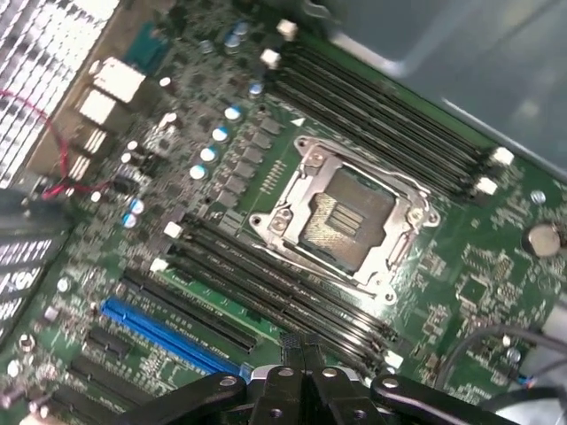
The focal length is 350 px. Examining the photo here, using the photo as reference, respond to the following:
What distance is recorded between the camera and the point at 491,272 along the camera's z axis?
0.720 ft

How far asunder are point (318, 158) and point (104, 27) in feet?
0.442

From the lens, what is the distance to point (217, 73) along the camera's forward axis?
0.218 m

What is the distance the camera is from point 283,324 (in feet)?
0.697

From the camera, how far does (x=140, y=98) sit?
0.198 metres

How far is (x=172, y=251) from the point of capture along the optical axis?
0.198 metres

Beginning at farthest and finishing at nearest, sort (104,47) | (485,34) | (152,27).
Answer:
(152,27) → (104,47) → (485,34)

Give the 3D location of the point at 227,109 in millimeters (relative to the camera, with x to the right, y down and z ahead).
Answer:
(-35, -67, 218)

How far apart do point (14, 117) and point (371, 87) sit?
23.3 cm

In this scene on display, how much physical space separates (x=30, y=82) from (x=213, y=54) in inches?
5.02

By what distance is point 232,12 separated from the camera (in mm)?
220

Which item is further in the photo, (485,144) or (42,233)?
(485,144)

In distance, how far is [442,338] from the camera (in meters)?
0.218

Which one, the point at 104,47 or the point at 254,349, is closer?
the point at 104,47

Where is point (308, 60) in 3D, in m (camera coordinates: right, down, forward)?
(0.016, -0.098, 0.217)

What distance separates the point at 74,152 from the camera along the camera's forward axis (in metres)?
0.200

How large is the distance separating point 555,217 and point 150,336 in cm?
26.4
